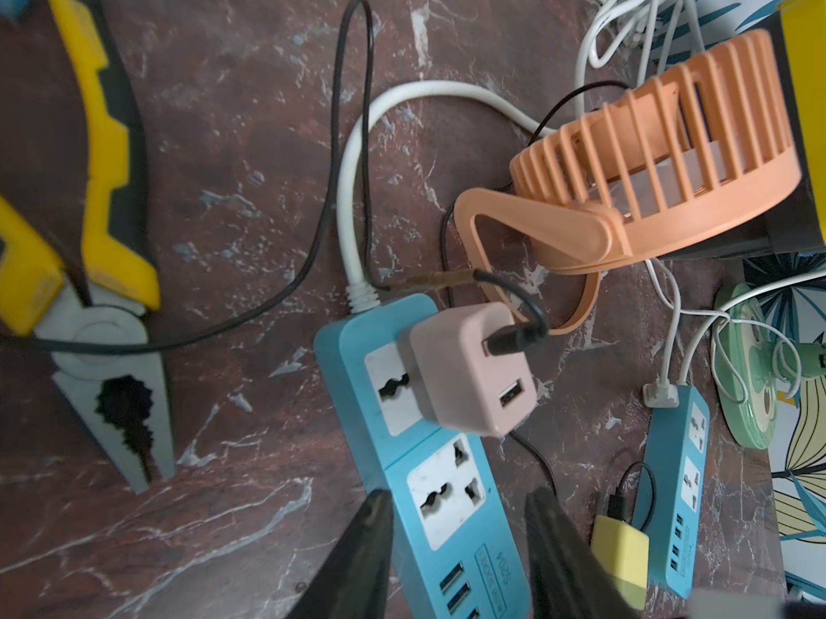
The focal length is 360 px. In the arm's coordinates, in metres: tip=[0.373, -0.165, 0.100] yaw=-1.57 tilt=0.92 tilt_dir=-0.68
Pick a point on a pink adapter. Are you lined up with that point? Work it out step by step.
Pink adapter: at (471, 369)
Going straight down, the gripper lands at: (350, 458)
Gap right in the image ~ 0.012 m
Gap up in the image ~ 0.033 m
Image right, in the arm's axes = (cos(yaw), sin(yaw)) = (cos(-1.57), sin(-1.57)) = (0.001, -1.000)
Image up, in the arm's axes = (-sin(yaw), cos(yaw)) = (1.000, 0.001)
Move = gap right * image right + gap up * image up = 0.012 * (0.001, -1.000) + 0.033 * (1.000, 0.001) = (0.033, -0.012) m
Goal = tip + move = (0.373, -0.165) + (0.033, -0.012) = (0.406, -0.177) m
Distance to move = sqrt(0.033**2 + (-0.012)**2) = 0.035 m
Lined up (within 0.02 m)? 0.035 >= 0.02, so no
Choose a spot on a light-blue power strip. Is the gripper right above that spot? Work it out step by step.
Light-blue power strip: at (353, 336)
Going straight down, the gripper lands at: (350, 458)
Gap right in the image ~ -0.009 m
Gap up in the image ~ 0.046 m
Image right, in the arm's axes = (cos(yaw), sin(yaw)) = (cos(-1.57), sin(-1.57)) = (0.001, -1.000)
Image up, in the arm's axes = (-sin(yaw), cos(yaw)) = (1.000, 0.001)
Move = gap right * image right + gap up * image up = -0.009 * (0.001, -1.000) + 0.046 * (1.000, 0.001) = (0.046, 0.009) m
Goal = tip + move = (0.373, -0.165) + (0.046, 0.009) = (0.419, -0.156) m
Distance to move = sqrt(0.046**2 + 0.009**2) = 0.047 m
Lined up (within 0.02 m)? 0.047 >= 0.02, so no
